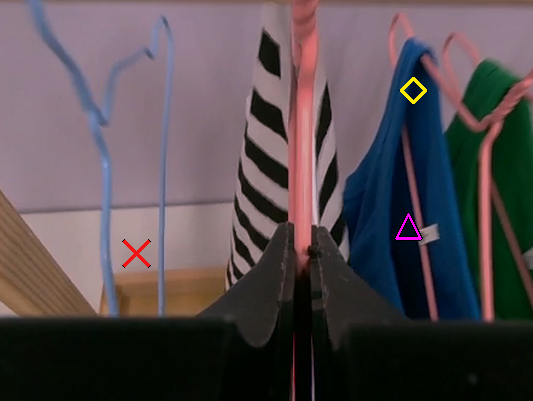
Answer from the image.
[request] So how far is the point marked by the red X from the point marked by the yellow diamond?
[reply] 52.4 cm
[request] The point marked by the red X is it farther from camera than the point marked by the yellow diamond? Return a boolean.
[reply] true
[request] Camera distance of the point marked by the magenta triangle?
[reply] 33.6 cm
